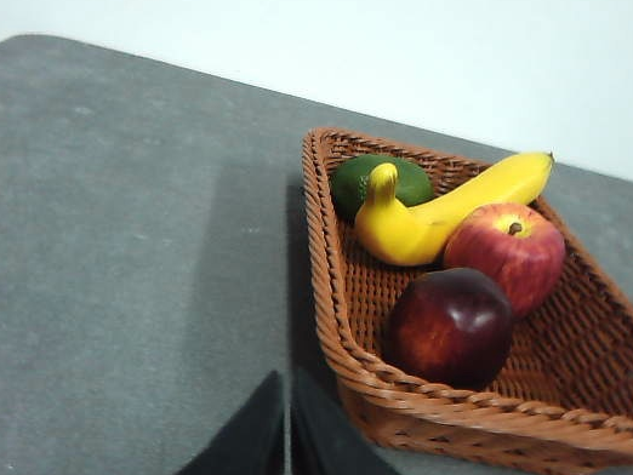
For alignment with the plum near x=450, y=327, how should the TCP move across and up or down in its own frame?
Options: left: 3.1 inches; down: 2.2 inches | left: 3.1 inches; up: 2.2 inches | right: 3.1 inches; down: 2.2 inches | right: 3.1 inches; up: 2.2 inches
right: 3.1 inches; down: 2.2 inches
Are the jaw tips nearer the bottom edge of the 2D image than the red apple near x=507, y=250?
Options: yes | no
yes
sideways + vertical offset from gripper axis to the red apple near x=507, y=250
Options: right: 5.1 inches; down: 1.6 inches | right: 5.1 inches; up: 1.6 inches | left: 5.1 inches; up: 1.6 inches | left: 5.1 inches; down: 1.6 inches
right: 5.1 inches; down: 1.6 inches
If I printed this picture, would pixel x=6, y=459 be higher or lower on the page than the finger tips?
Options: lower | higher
lower
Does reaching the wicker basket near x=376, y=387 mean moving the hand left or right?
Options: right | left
right
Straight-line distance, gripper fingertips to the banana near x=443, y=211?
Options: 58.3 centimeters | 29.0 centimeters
29.0 centimeters
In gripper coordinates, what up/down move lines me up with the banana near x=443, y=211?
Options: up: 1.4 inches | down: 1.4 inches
down: 1.4 inches
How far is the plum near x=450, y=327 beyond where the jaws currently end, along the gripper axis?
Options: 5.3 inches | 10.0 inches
5.3 inches
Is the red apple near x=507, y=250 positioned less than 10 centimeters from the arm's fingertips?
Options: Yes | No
No
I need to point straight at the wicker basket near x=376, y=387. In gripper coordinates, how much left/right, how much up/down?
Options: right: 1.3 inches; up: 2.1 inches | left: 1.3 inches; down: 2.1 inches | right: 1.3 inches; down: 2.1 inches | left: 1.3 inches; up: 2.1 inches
right: 1.3 inches; down: 2.1 inches
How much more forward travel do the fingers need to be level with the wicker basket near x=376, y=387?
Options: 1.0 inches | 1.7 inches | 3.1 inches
3.1 inches
